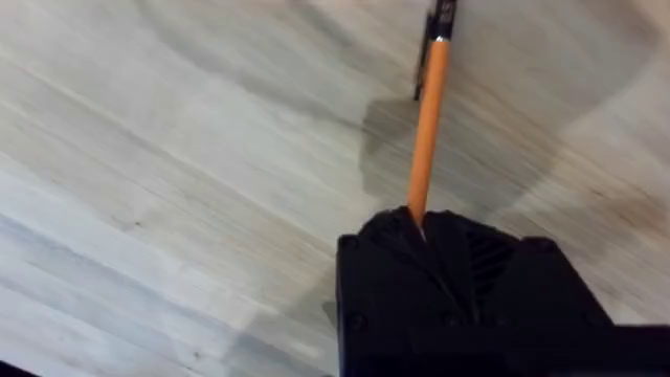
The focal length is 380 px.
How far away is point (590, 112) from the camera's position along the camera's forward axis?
0.226 m

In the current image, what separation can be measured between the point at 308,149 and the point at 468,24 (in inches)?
4.76

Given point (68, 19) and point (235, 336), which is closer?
point (68, 19)

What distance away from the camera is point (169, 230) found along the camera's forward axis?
0.308 metres

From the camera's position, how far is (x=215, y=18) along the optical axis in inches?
8.68

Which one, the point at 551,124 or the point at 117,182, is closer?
the point at 551,124

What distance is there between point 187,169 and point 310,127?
9.7cm

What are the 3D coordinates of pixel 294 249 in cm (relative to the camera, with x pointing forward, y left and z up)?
(30.4, 3.0, -4.6)

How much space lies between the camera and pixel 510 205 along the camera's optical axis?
26.5 centimetres

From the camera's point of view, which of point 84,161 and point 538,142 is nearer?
point 538,142

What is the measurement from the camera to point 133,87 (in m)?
0.248

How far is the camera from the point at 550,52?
21.2 cm

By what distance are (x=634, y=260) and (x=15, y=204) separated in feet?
1.577

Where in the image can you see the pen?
(427, 131)

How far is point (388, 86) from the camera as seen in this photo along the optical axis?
231mm

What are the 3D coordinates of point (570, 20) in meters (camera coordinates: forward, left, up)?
(0.202, -0.126, 0.091)

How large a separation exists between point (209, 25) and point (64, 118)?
0.431ft

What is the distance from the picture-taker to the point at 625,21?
0.200m
